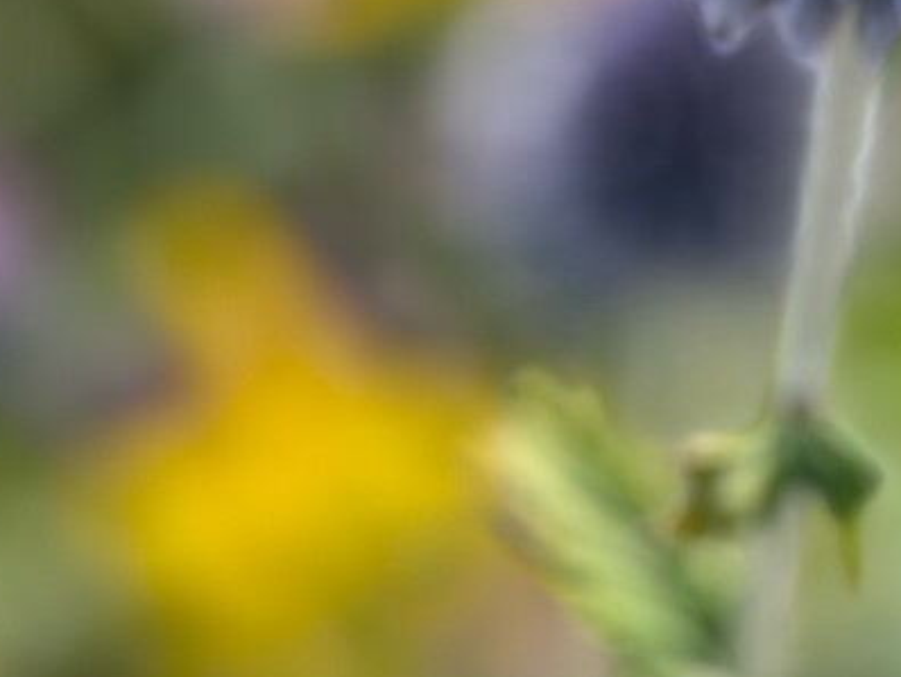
please estimate depth for the purple blurred flower at column 621, row 141
[cm] Round it. Return JSON. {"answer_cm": 43}
